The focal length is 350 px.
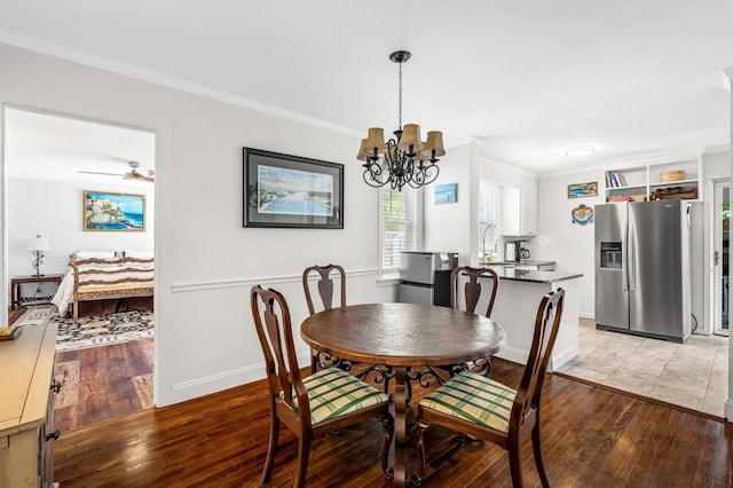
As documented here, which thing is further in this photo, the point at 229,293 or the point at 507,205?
the point at 507,205

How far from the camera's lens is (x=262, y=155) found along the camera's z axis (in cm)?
301

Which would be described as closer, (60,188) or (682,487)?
(682,487)

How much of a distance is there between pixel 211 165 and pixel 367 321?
179 centimetres

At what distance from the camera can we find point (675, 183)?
4.66 m

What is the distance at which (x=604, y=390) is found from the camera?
9.29 ft

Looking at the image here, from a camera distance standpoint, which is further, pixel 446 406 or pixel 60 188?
pixel 60 188

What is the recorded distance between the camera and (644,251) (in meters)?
4.36

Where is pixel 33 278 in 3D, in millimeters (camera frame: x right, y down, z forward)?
(-5855, 615, 6074)

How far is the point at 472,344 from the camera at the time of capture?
1.64 m

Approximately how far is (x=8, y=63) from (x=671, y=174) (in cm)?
667

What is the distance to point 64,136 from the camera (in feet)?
13.4

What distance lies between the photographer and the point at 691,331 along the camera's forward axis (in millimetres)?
4453

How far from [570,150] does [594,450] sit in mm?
3472

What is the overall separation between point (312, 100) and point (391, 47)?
102cm

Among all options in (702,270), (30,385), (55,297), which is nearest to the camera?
(30,385)

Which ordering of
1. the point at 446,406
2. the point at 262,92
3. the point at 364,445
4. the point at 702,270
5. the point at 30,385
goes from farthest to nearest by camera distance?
the point at 702,270 > the point at 262,92 > the point at 364,445 > the point at 446,406 > the point at 30,385

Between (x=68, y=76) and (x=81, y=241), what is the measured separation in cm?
588

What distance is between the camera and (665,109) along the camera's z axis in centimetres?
311

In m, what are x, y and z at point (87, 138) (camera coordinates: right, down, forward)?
(-3.32, -1.26, 4.11)

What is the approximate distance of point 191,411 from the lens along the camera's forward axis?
2.47m

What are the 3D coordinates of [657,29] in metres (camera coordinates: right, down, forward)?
(1.62, -1.20, 1.92)

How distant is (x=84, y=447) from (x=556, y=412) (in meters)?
3.04
